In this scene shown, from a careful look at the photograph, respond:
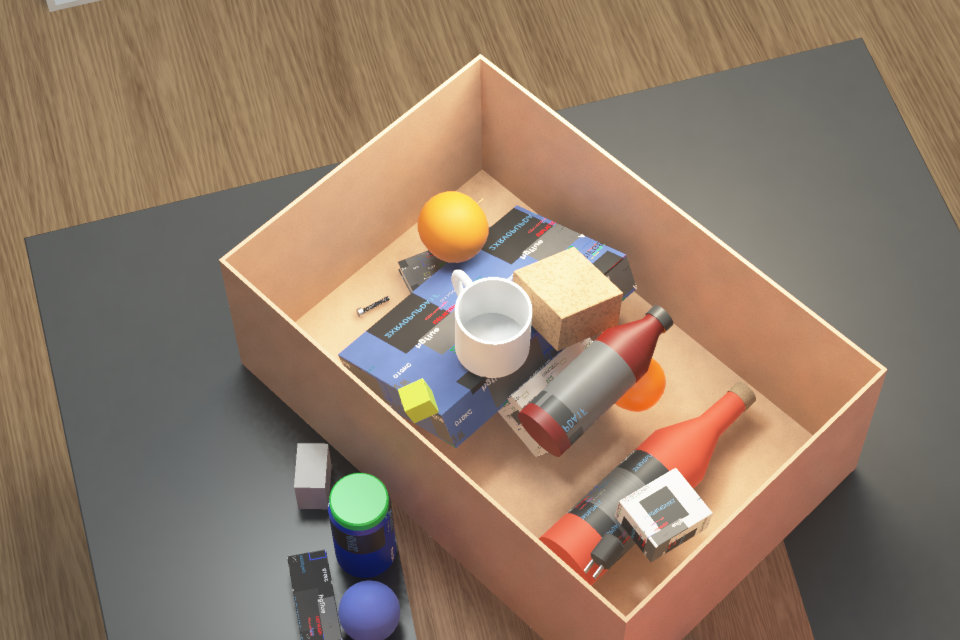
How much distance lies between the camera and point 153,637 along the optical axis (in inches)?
85.97

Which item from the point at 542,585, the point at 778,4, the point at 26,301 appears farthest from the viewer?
the point at 778,4

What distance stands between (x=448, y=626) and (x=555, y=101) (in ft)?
4.631

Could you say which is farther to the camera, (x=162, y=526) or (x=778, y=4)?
(x=778, y=4)

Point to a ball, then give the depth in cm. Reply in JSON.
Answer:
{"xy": [369, 611], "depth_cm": 212.8}

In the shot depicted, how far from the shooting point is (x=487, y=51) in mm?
3458

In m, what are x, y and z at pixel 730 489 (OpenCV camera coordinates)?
(0.282, 0.191, 2.266)

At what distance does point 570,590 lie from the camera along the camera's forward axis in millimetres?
2009

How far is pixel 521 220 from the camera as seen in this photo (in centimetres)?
239.1

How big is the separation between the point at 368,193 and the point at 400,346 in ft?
0.605

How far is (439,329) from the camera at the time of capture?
7.502 feet

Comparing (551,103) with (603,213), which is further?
(551,103)

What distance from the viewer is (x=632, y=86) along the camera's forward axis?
3414 mm

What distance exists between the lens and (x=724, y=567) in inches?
83.07

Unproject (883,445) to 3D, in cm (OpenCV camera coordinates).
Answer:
(46.1, 14.3, 229.8)

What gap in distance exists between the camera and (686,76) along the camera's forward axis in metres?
3.424

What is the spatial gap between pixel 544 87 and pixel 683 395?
119.4 centimetres

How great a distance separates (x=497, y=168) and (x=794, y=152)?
37.6cm

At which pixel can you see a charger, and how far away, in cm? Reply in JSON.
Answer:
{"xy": [605, 553], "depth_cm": 212.9}
